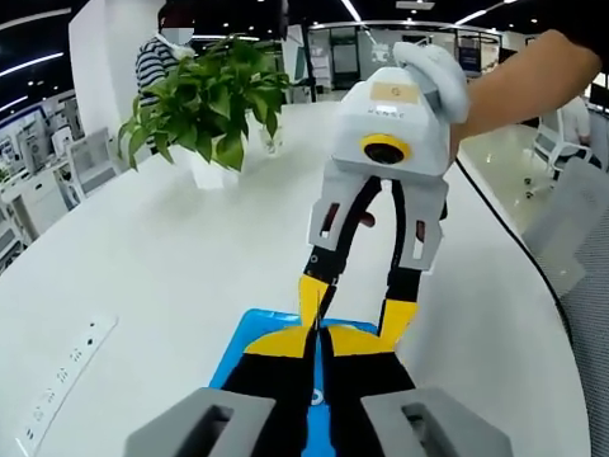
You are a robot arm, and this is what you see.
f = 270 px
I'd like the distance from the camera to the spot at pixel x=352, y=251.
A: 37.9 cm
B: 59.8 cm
A: 37.9 cm
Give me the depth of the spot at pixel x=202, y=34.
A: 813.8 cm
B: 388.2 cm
B: 388.2 cm
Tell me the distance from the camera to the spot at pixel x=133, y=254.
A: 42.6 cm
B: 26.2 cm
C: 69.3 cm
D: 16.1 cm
A: 42.6 cm
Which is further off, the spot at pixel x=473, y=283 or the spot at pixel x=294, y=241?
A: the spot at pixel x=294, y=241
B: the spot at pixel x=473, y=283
A: the spot at pixel x=294, y=241
